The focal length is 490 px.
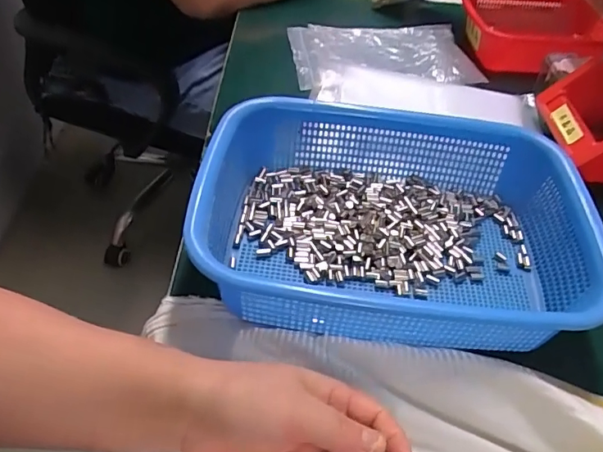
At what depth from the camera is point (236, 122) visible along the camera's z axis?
414 mm

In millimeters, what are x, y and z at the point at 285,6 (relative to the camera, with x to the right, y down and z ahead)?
(-22, -314, 728)

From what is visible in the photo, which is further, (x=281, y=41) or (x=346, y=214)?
(x=281, y=41)

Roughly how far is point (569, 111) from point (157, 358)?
47.5cm

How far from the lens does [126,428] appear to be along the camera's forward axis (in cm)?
26.6

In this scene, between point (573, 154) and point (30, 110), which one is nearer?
point (573, 154)

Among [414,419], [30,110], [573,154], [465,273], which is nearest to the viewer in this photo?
[414,419]

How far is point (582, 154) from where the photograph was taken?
46.0 centimetres

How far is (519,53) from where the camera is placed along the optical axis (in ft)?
2.095

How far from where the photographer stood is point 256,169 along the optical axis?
45.0 cm

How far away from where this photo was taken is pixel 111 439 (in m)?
0.270

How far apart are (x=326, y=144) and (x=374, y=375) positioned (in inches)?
8.34

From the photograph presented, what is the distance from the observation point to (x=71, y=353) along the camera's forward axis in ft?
0.898

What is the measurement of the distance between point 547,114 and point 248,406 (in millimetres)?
459

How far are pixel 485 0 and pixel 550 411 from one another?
23.73 inches

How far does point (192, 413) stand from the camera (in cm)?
25.7

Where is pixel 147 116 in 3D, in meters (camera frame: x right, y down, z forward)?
(-0.307, -0.218, 1.019)

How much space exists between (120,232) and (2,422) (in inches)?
44.38

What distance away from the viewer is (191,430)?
10.18 inches

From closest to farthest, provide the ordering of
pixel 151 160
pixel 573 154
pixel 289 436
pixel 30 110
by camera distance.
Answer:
pixel 289 436 → pixel 573 154 → pixel 30 110 → pixel 151 160

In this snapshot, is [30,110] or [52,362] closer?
[52,362]

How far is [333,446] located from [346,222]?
0.203 meters

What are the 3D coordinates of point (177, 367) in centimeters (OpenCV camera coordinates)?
(-6.6, 7.6, 26.5)
